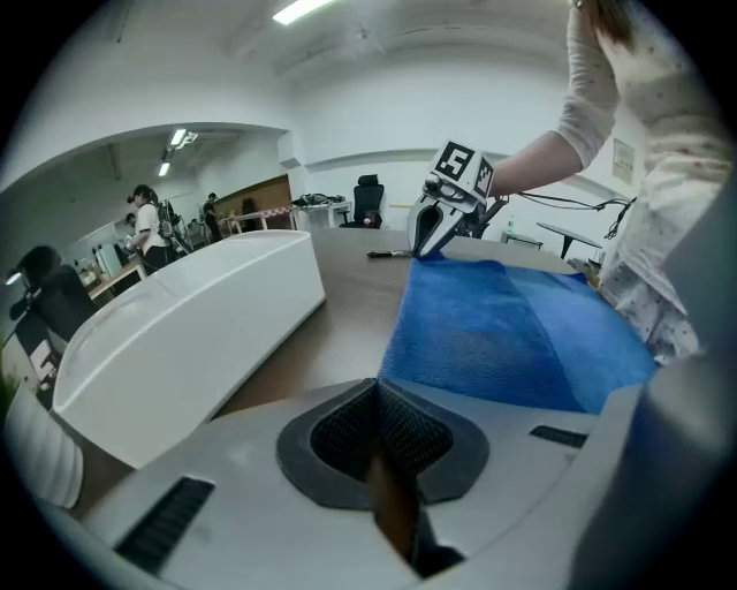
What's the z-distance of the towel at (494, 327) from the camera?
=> Depth: 155 mm.
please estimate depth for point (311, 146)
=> The depth is 2244 mm.
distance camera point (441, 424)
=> Somewhere near 58 mm.
